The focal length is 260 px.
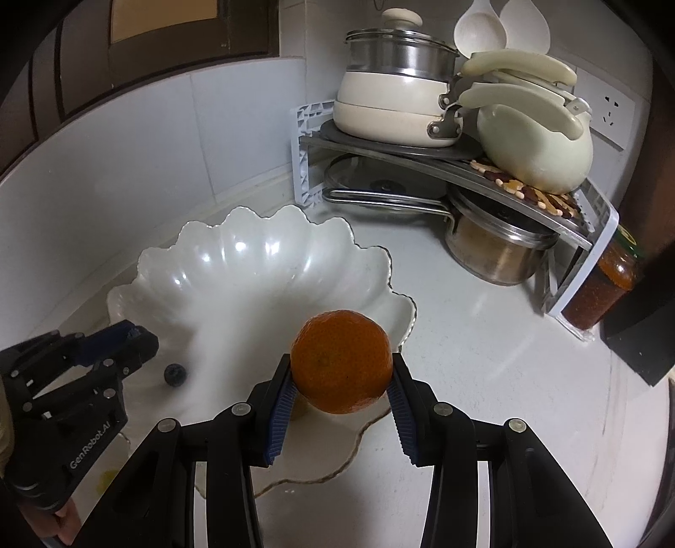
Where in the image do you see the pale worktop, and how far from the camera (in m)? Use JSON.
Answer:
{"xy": [485, 336], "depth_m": 0.246}

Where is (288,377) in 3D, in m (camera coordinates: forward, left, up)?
(0.096, 0.021, -0.034)

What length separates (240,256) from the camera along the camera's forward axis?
275mm

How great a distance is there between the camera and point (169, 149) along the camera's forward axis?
231mm

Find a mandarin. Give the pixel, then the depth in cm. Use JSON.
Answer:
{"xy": [340, 360], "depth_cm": 9.2}

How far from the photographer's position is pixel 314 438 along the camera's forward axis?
15.6cm

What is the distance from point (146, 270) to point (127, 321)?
0.108m

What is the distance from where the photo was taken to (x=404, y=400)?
8.0 cm

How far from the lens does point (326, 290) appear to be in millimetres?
262

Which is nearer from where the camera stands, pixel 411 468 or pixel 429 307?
pixel 411 468

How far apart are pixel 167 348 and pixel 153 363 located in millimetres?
23

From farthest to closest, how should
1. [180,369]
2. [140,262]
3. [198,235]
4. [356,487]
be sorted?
1. [198,235]
2. [140,262]
3. [180,369]
4. [356,487]

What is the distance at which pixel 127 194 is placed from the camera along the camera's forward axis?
0.710 feet

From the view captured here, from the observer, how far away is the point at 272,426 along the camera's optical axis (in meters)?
0.068

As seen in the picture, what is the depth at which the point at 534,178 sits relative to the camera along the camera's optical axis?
203 mm

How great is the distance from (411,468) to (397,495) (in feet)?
0.083

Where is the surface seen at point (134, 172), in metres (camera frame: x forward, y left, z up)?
(0.210, 0.244, 0.138)

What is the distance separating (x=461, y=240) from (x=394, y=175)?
187 millimetres

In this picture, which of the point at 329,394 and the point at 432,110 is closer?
the point at 329,394
